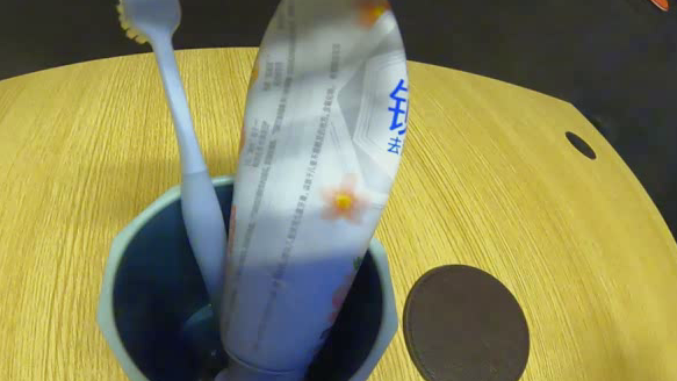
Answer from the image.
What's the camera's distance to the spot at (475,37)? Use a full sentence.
Looking through the camera, the spot at (475,37) is about 19.1in away.
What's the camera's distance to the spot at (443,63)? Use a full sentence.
Looking through the camera, the spot at (443,63) is about 20.3in away.
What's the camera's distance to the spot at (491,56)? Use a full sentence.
Looking through the camera, the spot at (491,56) is about 20.5in away.
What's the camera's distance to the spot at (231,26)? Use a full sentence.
Looking through the camera, the spot at (231,26) is about 15.9in away.
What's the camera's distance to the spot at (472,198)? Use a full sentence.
Looking through the camera, the spot at (472,198) is about 11.9in away.
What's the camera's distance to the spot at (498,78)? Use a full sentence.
Looking through the camera, the spot at (498,78) is about 22.0in away.
